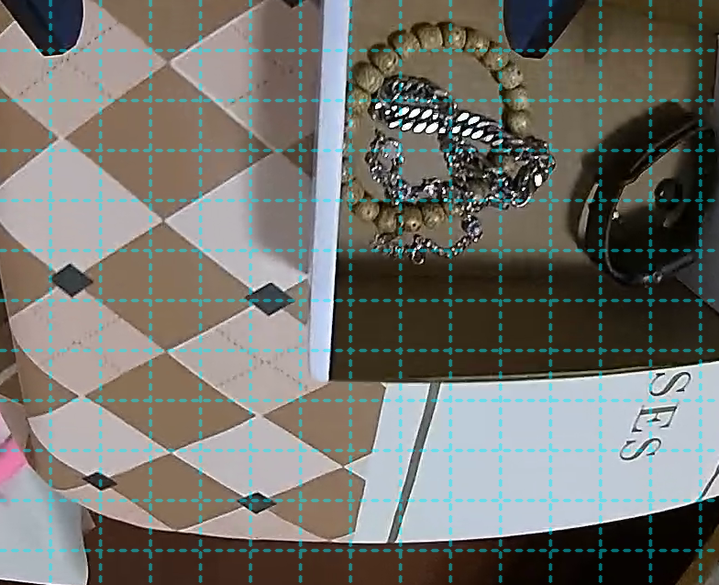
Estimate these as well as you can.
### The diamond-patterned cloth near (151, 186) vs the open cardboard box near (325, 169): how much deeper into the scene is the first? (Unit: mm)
68

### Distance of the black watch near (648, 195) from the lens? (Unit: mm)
225

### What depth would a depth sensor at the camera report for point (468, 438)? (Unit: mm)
276

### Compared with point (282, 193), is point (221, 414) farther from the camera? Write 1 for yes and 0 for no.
1

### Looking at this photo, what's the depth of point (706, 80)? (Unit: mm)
204

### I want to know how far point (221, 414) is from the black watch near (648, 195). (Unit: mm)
216

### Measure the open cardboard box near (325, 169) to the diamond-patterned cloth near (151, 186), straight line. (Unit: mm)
99

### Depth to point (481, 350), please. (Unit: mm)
184

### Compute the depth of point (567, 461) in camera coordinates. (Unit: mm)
294

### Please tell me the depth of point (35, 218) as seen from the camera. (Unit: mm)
203

